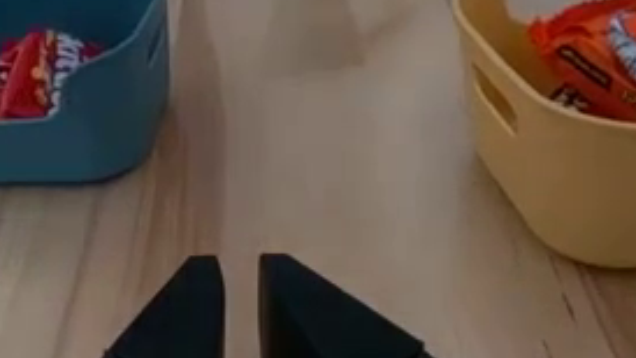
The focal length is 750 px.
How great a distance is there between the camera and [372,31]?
0.379 m

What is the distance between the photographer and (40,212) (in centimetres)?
28.3

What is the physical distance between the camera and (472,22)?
26.5cm

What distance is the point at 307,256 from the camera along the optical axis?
257 mm

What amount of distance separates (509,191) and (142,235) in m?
0.125

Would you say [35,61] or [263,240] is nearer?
[263,240]

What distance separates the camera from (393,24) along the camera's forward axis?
384mm

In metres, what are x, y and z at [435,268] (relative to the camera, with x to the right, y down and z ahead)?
(0.035, 0.028, 0.250)

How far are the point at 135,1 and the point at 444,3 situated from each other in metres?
0.158

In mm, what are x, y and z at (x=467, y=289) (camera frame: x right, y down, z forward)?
(44, 33, 243)

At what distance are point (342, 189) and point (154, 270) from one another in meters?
0.076

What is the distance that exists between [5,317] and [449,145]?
175 mm

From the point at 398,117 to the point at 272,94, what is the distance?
0.190 feet

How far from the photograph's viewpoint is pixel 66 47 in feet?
1.027

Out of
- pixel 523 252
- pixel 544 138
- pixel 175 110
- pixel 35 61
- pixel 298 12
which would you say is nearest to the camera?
pixel 544 138

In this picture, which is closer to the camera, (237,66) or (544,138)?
(544,138)

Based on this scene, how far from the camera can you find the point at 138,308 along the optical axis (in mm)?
241

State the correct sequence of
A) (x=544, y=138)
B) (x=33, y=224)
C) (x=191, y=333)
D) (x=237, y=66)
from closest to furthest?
(x=191, y=333) < (x=544, y=138) < (x=33, y=224) < (x=237, y=66)

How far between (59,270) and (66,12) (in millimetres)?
144

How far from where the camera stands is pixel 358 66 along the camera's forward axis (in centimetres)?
35.3

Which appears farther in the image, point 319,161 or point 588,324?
point 319,161

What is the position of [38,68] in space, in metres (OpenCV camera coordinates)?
(-0.118, -0.047, 0.303)

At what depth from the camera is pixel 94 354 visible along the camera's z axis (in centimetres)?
22.7
